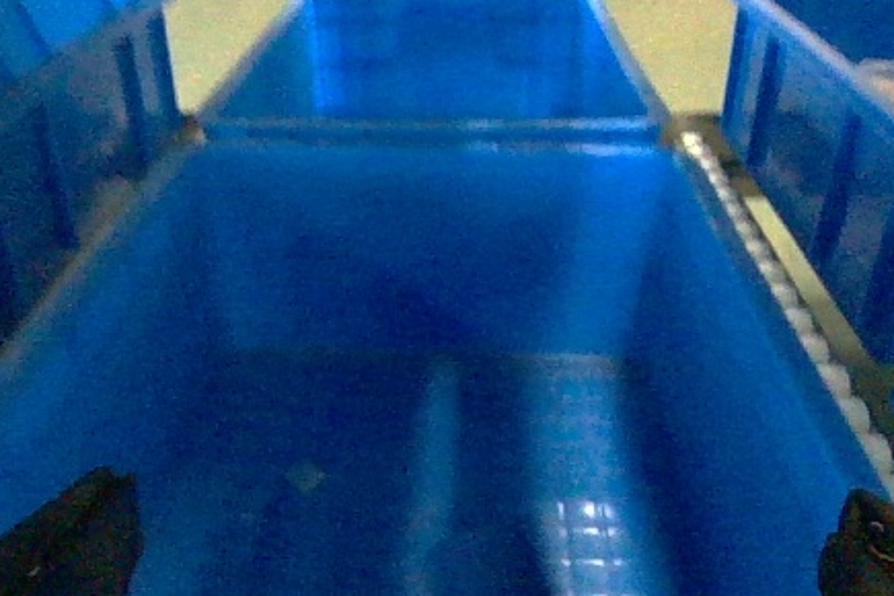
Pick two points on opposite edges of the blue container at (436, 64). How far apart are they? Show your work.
Real size ≈ 32.0 cm
Endpoints: (241, 64), (638, 64)
Size in the image = 638 - 241 = 397 px
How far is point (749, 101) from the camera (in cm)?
85.0
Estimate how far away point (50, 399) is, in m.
0.350
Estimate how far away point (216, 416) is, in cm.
54.2
